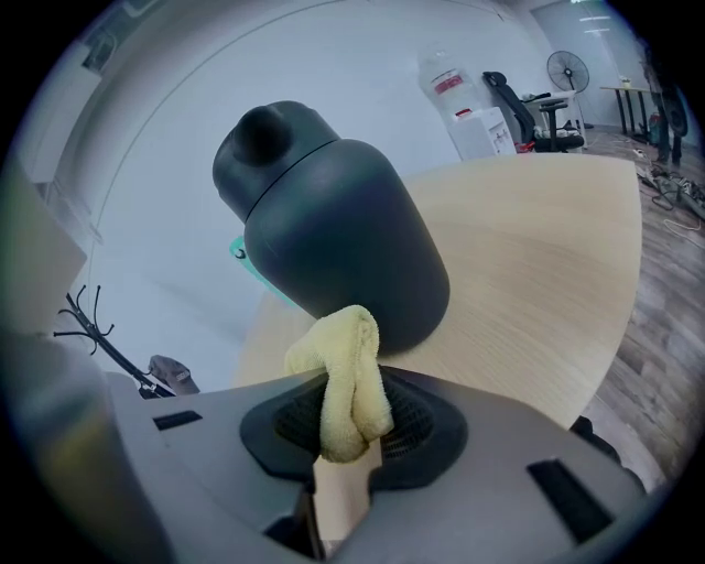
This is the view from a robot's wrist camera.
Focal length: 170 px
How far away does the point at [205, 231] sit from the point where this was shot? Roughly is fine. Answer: 78 centimeters
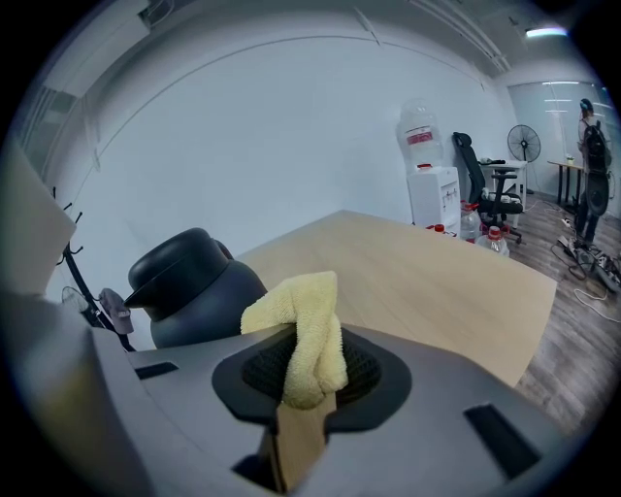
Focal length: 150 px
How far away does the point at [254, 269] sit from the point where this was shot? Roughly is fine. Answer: 61 centimeters
